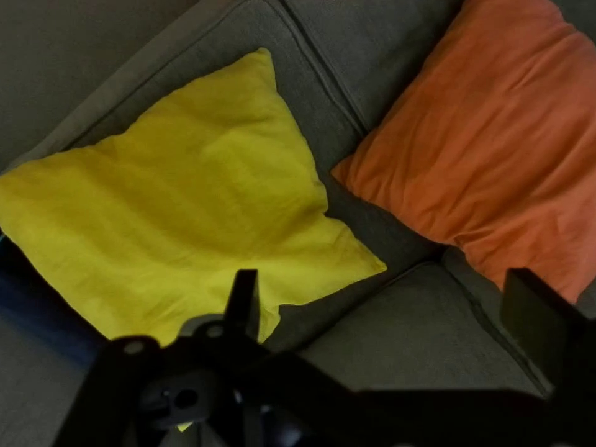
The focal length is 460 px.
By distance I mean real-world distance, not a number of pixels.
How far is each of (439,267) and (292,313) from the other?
0.285 m

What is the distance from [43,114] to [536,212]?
103.4 centimetres

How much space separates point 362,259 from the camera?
2.279 feet

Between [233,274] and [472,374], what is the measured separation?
0.399 metres

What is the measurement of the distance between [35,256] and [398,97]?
1.835 feet

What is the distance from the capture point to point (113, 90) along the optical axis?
66.8 cm

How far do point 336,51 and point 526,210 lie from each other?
0.347 metres

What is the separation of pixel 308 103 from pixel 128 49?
553 millimetres

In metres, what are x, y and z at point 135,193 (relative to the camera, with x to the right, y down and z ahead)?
(-0.201, -0.037, 0.562)

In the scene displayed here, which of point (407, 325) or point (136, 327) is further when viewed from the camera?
point (407, 325)

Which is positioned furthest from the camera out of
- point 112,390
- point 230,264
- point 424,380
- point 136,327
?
point 424,380

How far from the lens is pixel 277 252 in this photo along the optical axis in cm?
56.7

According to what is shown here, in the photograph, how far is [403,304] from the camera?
0.801 m

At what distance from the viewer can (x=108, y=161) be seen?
58.3 cm

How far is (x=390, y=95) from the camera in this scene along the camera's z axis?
2.323ft

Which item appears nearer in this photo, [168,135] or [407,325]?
[168,135]

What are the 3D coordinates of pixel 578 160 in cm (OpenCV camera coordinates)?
(36.4, -8.2, 59.3)

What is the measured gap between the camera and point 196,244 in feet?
1.776

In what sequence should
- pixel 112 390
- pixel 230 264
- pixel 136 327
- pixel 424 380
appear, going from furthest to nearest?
pixel 424 380 > pixel 136 327 > pixel 230 264 > pixel 112 390

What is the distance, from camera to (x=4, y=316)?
619 mm

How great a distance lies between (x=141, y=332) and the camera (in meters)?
0.604

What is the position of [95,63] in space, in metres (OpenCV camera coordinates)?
(-0.454, -0.359, 1.025)
